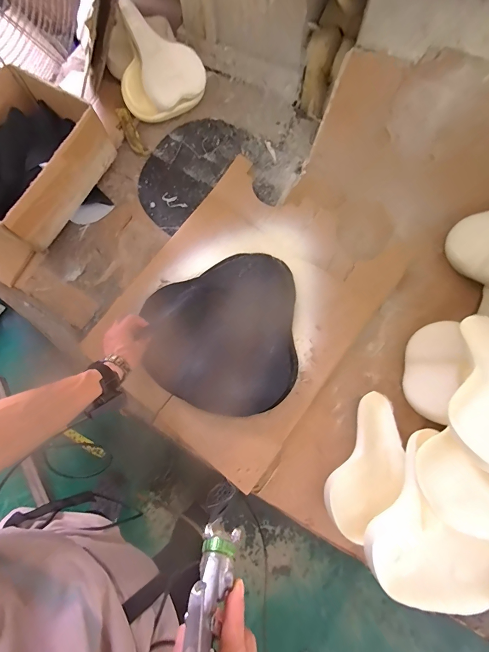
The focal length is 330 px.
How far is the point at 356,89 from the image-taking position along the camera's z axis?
2.363 feet

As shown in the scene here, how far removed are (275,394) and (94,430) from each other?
1.07 m

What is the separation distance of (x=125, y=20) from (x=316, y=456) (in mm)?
1113

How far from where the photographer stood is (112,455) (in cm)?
136.8

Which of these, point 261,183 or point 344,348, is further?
point 261,183

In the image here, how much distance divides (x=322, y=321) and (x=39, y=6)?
1.22 m

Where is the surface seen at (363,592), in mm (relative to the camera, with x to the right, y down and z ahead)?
(437, 993, 1232)

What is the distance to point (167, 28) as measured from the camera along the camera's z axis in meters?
0.92

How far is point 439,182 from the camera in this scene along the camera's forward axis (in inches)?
30.45

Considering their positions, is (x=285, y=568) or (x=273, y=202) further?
(x=285, y=568)

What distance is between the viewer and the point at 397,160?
0.77 metres

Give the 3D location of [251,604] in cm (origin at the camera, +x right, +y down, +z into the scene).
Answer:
(2.3, 102.2, 118.8)

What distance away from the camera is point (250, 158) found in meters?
0.86

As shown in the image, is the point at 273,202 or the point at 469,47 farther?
the point at 273,202

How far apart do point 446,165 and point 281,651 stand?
161.7cm

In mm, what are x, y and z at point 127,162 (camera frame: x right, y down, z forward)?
(-307, -423, 858)

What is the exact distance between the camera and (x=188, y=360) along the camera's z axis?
696 mm

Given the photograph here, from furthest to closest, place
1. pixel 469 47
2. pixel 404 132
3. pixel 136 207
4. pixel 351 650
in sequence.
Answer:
pixel 351 650 > pixel 136 207 > pixel 404 132 > pixel 469 47

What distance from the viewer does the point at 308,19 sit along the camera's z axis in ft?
2.62

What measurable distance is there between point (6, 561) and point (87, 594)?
0.10m

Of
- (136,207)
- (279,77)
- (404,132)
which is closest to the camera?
(404,132)

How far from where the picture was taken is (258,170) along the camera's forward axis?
2.808 ft

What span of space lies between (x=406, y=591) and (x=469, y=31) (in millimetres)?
919
